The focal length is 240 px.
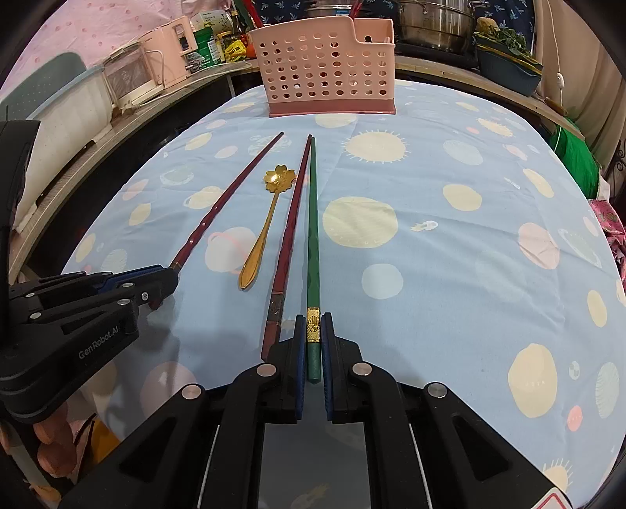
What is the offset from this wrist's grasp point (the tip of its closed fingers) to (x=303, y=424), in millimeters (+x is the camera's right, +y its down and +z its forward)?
(-6, 41, -31)

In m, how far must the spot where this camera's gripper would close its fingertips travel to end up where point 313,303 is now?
0.01

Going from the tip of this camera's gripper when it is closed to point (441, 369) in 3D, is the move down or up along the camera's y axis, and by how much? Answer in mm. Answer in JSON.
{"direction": "down", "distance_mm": 18}

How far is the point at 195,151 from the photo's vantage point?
28.2 cm

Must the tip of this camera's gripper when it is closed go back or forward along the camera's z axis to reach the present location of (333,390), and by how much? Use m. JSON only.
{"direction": "back", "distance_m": 0.063}

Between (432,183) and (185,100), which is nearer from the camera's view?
(432,183)

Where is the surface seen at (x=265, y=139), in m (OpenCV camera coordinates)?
(-0.059, -0.149, 0.263)

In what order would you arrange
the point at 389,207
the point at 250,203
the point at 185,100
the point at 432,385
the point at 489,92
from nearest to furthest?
the point at 432,385, the point at 389,207, the point at 250,203, the point at 489,92, the point at 185,100

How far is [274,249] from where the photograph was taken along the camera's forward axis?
0.530ft

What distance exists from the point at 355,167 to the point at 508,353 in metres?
0.19

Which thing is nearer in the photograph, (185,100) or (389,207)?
(389,207)

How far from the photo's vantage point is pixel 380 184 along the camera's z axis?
0.19 m

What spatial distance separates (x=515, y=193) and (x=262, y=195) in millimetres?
238

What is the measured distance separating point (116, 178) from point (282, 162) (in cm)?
65.9

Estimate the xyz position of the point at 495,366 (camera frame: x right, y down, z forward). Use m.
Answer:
(0.099, 0.057, 0.096)

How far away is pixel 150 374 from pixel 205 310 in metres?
0.06

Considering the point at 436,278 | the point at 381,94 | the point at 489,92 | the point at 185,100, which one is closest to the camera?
the point at 436,278

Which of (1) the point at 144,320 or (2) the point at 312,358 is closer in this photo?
(2) the point at 312,358

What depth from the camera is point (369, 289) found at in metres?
0.14

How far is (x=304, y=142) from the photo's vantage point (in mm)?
244

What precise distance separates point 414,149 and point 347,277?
0.16m

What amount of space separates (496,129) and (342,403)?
1.338 feet

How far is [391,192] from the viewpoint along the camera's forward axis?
181 mm

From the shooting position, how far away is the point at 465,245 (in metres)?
0.14

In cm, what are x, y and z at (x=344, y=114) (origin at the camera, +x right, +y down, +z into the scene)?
(3.9, -19.6, 27.6)

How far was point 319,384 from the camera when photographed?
10.9 cm

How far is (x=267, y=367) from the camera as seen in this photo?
0.07 m
